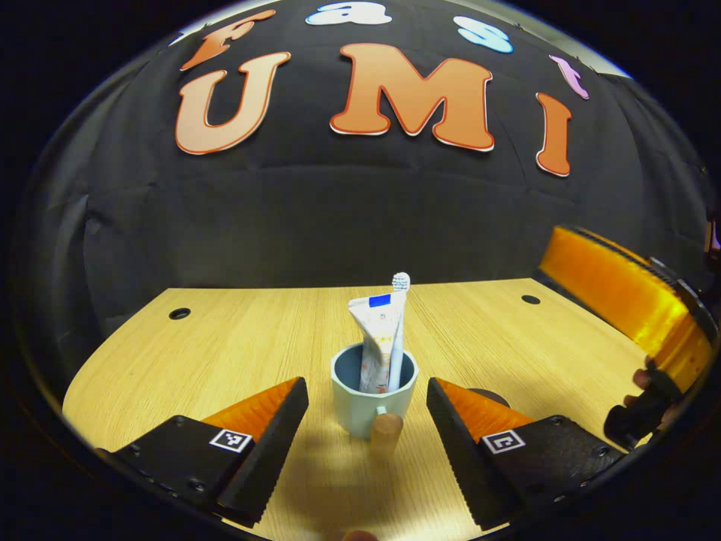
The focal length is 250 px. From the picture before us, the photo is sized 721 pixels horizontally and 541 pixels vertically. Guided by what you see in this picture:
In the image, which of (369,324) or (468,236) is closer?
(369,324)

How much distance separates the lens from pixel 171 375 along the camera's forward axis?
10.56 inches

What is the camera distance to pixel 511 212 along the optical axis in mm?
546

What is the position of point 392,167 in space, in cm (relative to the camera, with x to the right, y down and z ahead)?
(7.1, -26.3, 49.4)

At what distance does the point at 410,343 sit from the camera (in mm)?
391

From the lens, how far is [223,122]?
0.394m

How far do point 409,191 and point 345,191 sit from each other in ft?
0.482

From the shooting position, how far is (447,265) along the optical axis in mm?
616

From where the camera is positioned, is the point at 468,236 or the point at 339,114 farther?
the point at 468,236

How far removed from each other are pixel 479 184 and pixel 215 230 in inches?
26.89

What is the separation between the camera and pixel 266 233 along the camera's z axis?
541 millimetres

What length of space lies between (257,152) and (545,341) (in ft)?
2.552

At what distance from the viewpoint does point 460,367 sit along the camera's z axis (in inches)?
13.04

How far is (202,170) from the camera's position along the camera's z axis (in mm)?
447

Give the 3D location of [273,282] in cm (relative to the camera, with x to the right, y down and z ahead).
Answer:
(-22.8, 3.6, 60.1)

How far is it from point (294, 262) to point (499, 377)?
52.2cm

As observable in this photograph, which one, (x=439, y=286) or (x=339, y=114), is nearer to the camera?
(x=339, y=114)
